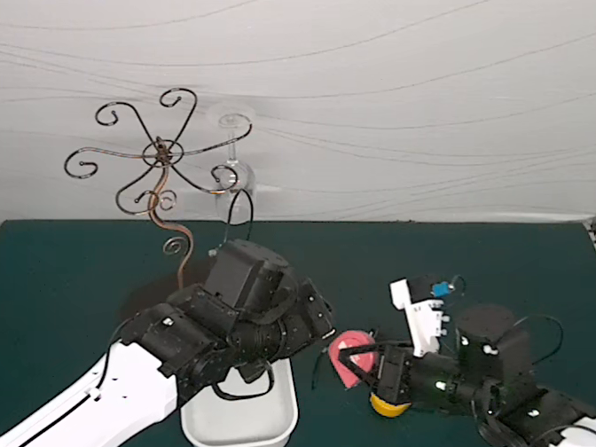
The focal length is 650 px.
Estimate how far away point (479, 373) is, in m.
0.652
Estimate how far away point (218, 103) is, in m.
0.917
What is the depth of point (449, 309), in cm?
74.2
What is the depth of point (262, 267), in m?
0.597
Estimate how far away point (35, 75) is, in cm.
100.9
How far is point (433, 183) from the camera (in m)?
1.208
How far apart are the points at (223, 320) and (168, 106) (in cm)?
45.6
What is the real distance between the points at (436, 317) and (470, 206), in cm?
56.4
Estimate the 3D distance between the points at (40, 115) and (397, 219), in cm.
67.4
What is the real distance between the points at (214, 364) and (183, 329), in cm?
4.4
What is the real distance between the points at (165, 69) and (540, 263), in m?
0.753
